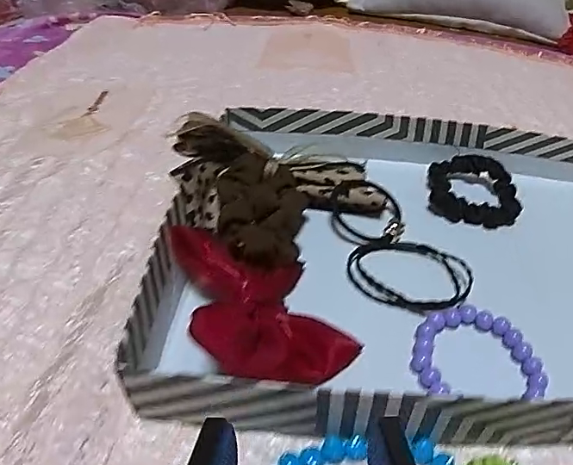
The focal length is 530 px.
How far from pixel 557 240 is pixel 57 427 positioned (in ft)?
0.99

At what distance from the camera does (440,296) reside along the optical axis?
26.7 centimetres

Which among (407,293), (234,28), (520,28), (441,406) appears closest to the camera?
(441,406)

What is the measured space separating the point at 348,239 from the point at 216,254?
0.275ft

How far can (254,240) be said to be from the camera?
252 millimetres

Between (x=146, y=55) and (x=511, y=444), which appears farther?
(x=146, y=55)

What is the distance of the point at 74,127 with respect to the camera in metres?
0.44

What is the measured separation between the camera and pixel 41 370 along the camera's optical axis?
23.0cm

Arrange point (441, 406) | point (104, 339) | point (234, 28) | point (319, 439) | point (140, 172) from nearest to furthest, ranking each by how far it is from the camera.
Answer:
1. point (441, 406)
2. point (319, 439)
3. point (104, 339)
4. point (140, 172)
5. point (234, 28)

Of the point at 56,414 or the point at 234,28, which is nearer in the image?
the point at 56,414

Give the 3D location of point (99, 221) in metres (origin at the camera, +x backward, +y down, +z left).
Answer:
(-0.326, -0.009, 0.120)

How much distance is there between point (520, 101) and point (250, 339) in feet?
1.39

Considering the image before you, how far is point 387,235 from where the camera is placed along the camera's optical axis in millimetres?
300

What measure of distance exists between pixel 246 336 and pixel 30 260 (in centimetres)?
17.0

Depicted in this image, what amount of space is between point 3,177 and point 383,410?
34.1 centimetres

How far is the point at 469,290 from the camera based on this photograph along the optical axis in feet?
0.85

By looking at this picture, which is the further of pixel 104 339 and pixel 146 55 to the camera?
pixel 146 55

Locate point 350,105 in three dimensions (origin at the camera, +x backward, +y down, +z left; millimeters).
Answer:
(-464, -115, -56)

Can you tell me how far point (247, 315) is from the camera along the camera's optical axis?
0.22m

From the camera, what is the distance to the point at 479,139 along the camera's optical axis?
35.3 centimetres

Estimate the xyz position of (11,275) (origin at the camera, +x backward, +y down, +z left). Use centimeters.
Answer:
(-28.7, 2.2, 16.5)

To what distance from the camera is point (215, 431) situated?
115 millimetres

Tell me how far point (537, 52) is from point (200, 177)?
0.60m
